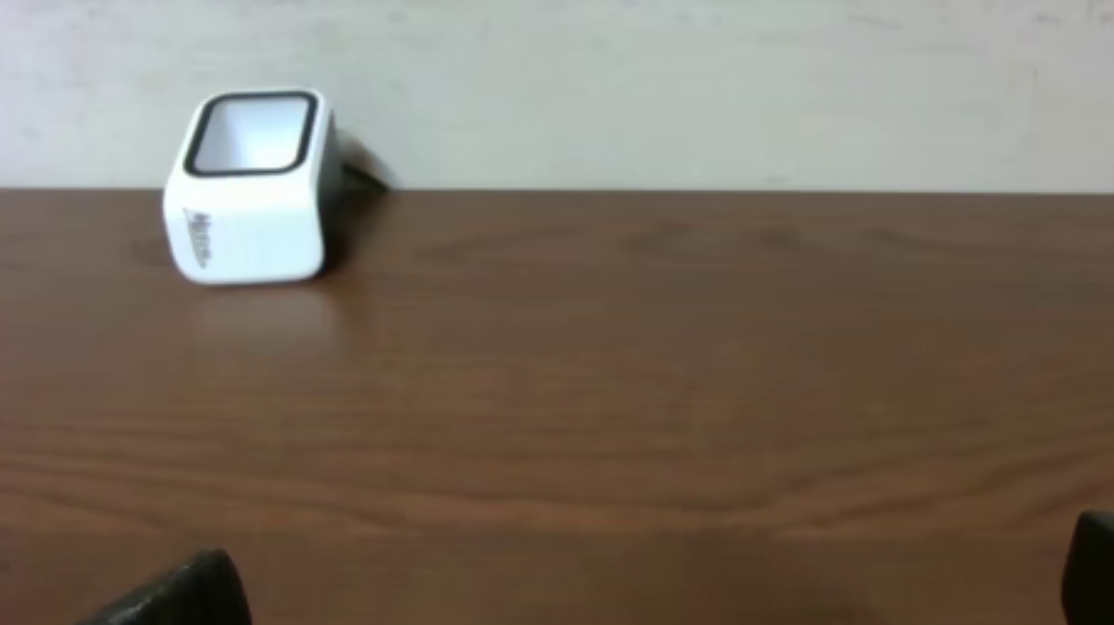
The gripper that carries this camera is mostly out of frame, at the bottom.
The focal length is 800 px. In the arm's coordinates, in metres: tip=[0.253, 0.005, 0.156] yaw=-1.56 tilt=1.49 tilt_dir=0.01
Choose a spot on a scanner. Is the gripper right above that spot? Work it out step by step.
Scanner: at (250, 186)
Going straight down, the gripper lands: below the image
Gap right in the image ≈ -0.221 m
Gap up in the image ≈ 0.365 m
Image right, in the arm's axes = (cos(yaw), sin(yaw)) = (cos(-1.56), sin(-1.56)) = (0.011, -1.000)
Image up, in the arm's axes = (-sin(yaw), cos(yaw)) = (1.000, 0.011)
Move = gap right × image right + gap up × image up = -0.221 × (0.011, -1.000) + 0.365 × (1.000, 0.011) = (0.363, 0.225) m
Goal = tip + move = (0.253, 0.005) + (0.363, 0.225) = (0.616, 0.230) m
Length of the move = √(0.363² + 0.225²) = 0.427 m
Lined up (within 0.02 m)? 0.427 ≥ 0.02, so no
